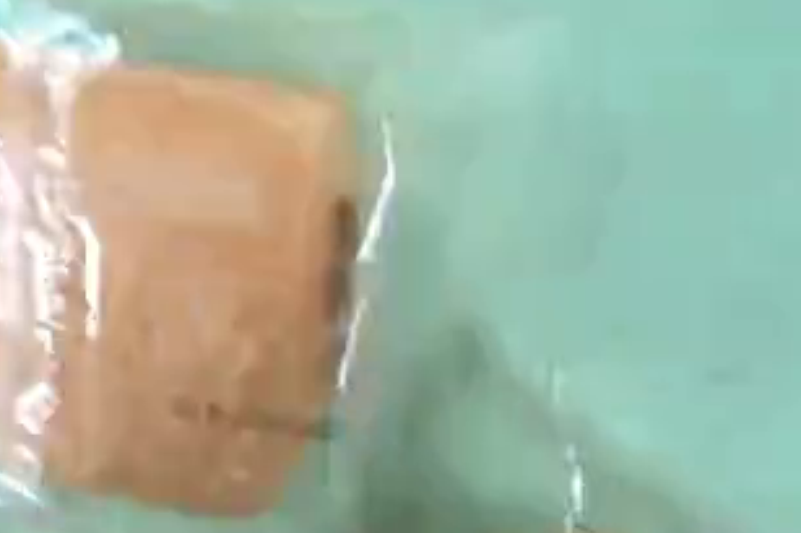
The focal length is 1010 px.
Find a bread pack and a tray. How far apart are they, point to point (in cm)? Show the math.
Bread pack: at (133, 232), depth ≈ 18.6 cm
Tray: at (797, 172), depth ≈ 18.8 cm
Difference in the image plane ≈ 12.4 cm
Depth difference = 18.8 - 18.6 = 0.2 cm
Total distance = sqrt(difference in the image plane^2 + depth difference^2) = sqrt(12.4^2 + 0.2^2) = 12.4 cm
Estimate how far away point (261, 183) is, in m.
0.183
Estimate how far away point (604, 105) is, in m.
0.191
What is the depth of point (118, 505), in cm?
21.9
